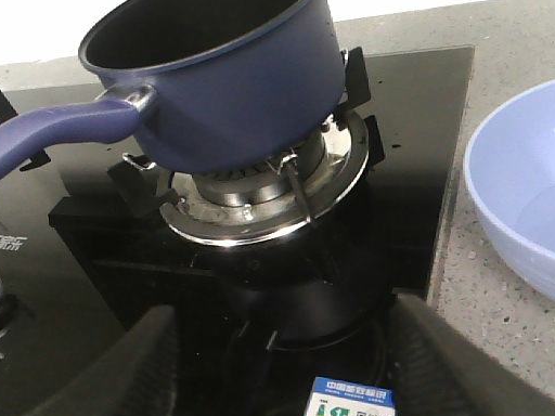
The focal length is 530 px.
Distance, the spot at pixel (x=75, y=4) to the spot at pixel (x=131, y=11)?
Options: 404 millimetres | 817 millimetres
404 millimetres
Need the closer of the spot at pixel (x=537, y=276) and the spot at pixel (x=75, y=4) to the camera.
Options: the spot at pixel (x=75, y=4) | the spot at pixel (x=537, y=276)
the spot at pixel (x=537, y=276)
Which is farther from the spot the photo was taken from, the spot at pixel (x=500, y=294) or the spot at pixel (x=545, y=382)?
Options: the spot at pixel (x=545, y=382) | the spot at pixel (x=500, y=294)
the spot at pixel (x=500, y=294)
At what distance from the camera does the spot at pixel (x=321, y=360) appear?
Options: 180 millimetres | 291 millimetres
291 millimetres
